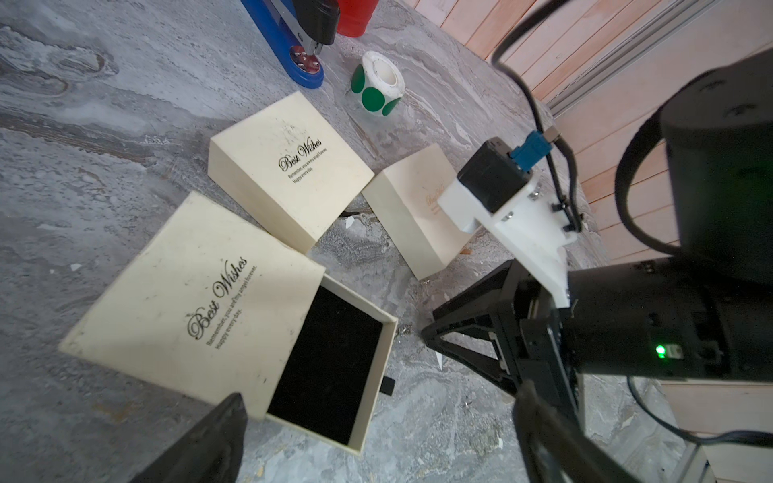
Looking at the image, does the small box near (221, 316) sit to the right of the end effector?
no

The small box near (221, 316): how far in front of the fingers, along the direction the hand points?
1.4 inches along the approach axis.

